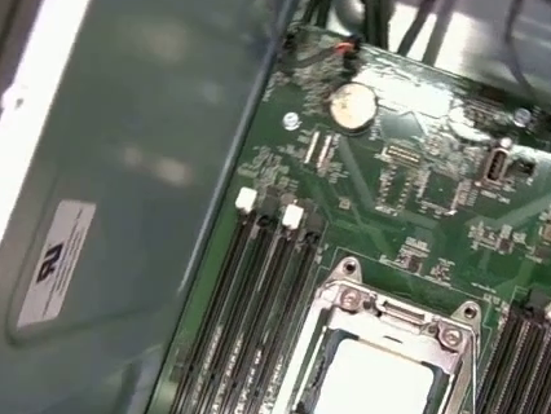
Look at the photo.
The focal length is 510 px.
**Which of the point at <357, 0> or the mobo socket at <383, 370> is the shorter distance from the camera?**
the mobo socket at <383, 370>

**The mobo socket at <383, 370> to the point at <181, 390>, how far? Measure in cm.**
around 8.9 centimeters

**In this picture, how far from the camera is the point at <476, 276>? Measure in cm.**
around 21.6 centimeters

